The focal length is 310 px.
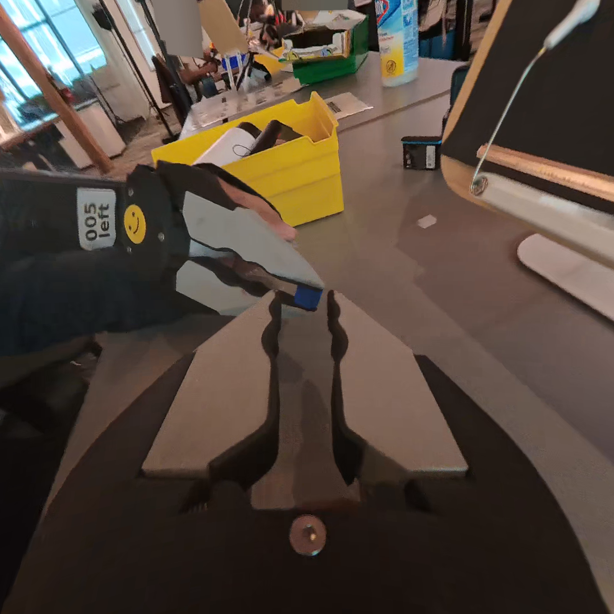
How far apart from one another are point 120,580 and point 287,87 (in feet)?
4.487

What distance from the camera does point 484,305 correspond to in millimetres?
247

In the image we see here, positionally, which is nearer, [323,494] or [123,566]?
[123,566]

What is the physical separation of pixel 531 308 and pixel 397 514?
24.2 cm

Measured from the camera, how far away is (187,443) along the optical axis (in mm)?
66

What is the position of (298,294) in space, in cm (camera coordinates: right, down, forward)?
(-0.5, -0.6, 16.4)

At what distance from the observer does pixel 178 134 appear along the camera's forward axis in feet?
15.300

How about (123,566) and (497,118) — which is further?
(497,118)

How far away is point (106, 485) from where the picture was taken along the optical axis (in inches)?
2.29

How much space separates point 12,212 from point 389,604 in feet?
0.708

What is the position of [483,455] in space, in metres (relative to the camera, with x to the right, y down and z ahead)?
(0.038, 0.032, 0.065)

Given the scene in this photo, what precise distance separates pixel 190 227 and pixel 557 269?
277 millimetres

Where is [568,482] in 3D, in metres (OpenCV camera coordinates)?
(0.134, 0.090, 0.154)

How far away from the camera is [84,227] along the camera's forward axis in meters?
0.198

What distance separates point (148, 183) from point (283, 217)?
0.220 m

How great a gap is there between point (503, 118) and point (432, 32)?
4.775m

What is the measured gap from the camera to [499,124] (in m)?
0.187

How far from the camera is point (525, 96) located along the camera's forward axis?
0.635 ft

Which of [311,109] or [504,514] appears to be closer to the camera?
[504,514]

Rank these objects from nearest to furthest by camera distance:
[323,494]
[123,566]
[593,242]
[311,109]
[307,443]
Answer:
[123,566] → [593,242] → [323,494] → [307,443] → [311,109]

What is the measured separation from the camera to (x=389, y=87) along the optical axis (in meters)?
0.775

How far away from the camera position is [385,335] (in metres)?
0.103

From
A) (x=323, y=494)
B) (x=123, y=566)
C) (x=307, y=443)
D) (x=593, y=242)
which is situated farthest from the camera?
(x=307, y=443)
